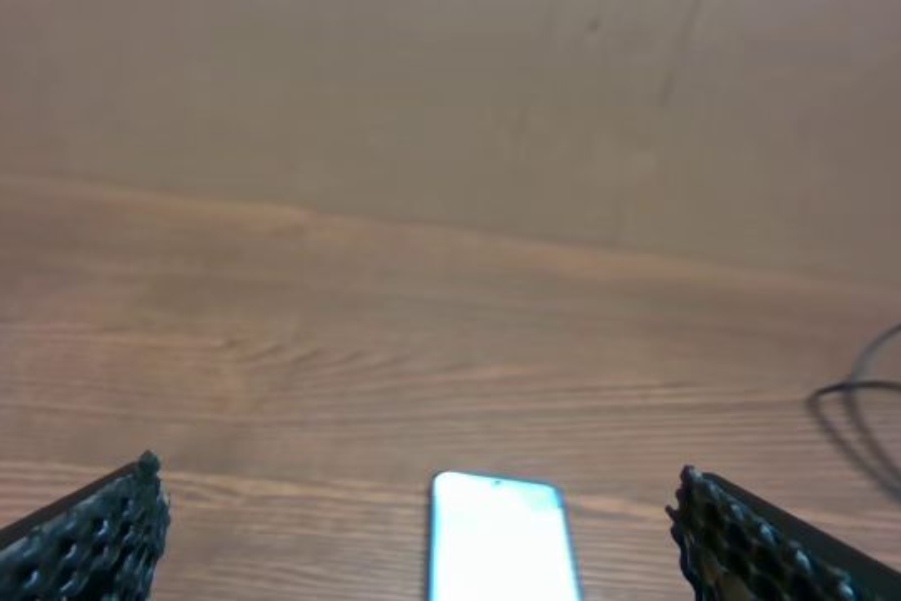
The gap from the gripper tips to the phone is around 9 inches.
